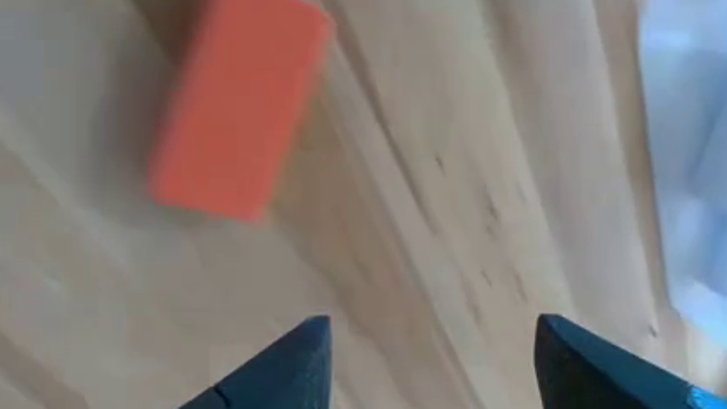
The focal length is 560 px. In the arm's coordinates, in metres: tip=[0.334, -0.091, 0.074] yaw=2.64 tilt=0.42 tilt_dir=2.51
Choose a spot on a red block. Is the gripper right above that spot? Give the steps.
Red block: pixel (238, 94)
Going straight down, the gripper lands at: (309, 200)
Offset right in the picture ~ -0.023 m
Offset up in the picture ~ 0.038 m
Picture right, in the arm's axes = (cos(yaw), sin(yaw)) = (cos(2.64), sin(2.64)) = (-0.877, 0.481)
Picture up, in the arm's axes = (-sin(yaw), cos(yaw)) = (-0.481, -0.877)
Move = offset right * picture right + offset up * picture up = -0.023 * (-0.877, 0.481) + 0.038 * (-0.481, -0.877) = (0.002, -0.044) m
New position = tip + move = (0.334, -0.091) + (0.002, -0.044) = (0.336, -0.135) m
Distance to move = sqrt(0.002**2 + (-0.044)**2) = 0.044 m
Lined up (within 0.02 m)? 0.044 >= 0.02, so no
